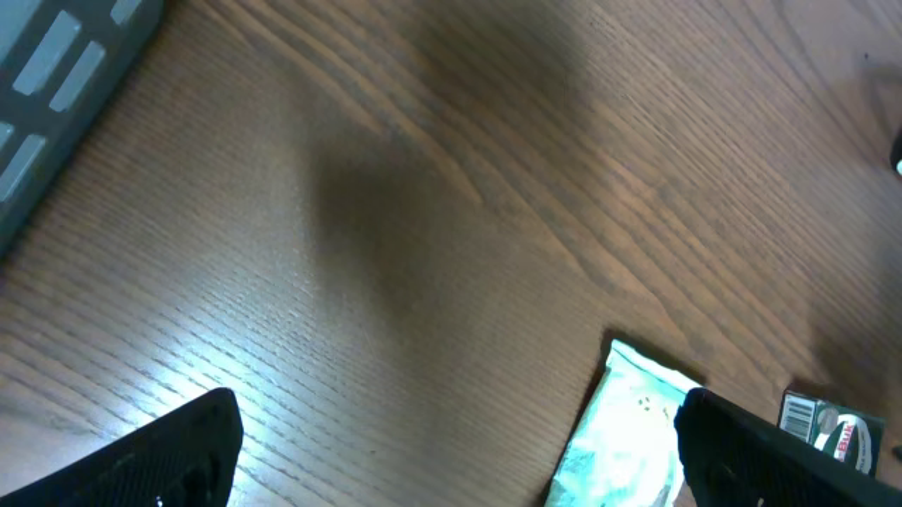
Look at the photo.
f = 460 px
What distance is the pale green packet from the robot's fingertips (meters)?
Answer: Around 0.187 m.
Relative to the gripper's current aim, how far over and up or down is the barcode (meters)?
Answer: Right by 0.227 m and down by 0.159 m.
What is the depth value of the barcode (meters)?
Answer: Around 0.299 m.
